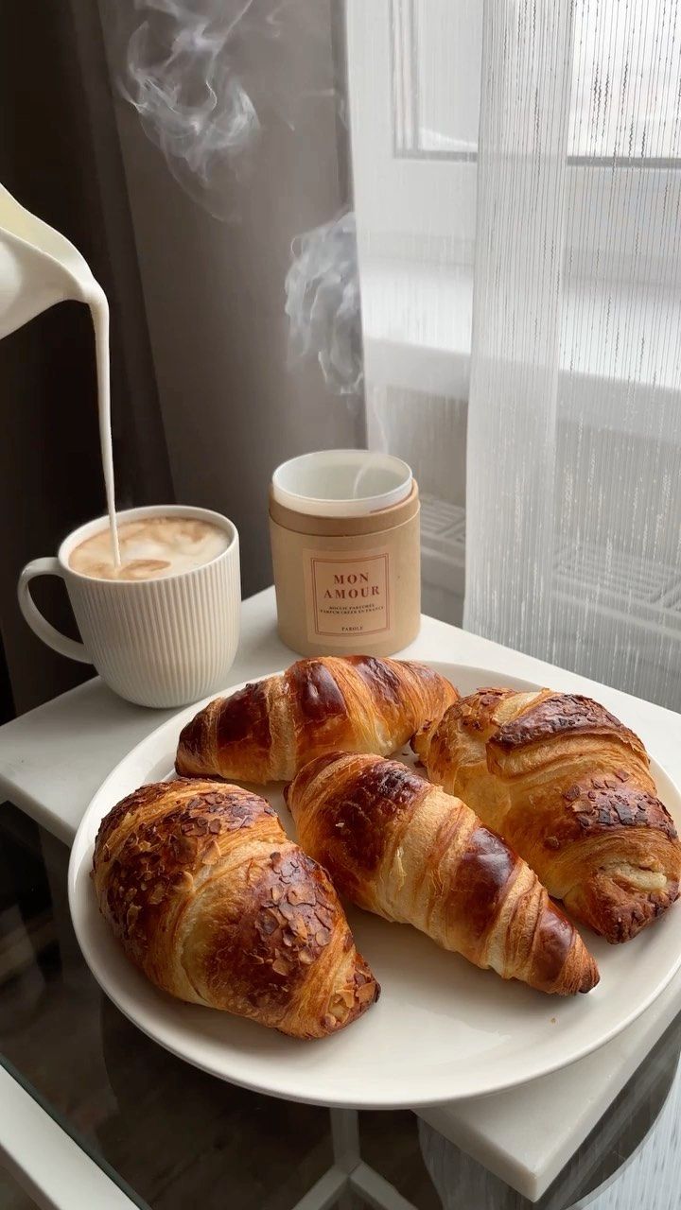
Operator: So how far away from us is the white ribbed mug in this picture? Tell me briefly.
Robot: About 779 millimetres.
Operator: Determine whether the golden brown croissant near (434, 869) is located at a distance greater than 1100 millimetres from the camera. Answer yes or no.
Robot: no
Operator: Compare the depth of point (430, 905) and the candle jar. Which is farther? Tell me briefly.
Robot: The candle jar, it's more distant.
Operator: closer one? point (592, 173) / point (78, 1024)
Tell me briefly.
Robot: Looks like point (78, 1024).
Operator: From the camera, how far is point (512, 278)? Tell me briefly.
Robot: It's roughly 829 millimetres from the lens.
